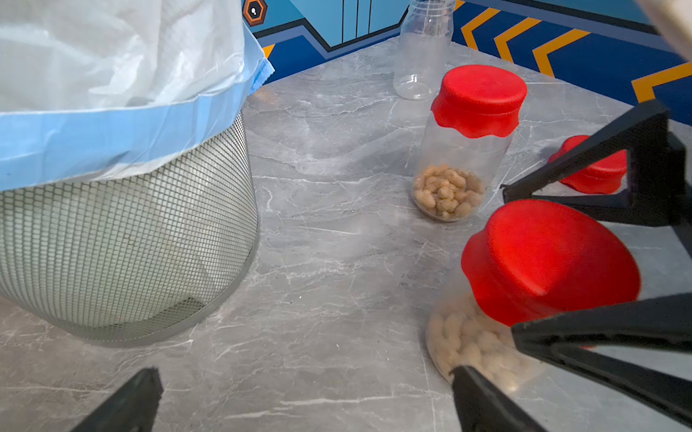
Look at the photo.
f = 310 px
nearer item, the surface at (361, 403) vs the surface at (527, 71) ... The surface at (361, 403).
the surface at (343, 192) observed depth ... 0.371 m.
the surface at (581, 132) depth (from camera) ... 0.467 m.
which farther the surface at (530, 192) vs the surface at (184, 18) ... The surface at (530, 192).
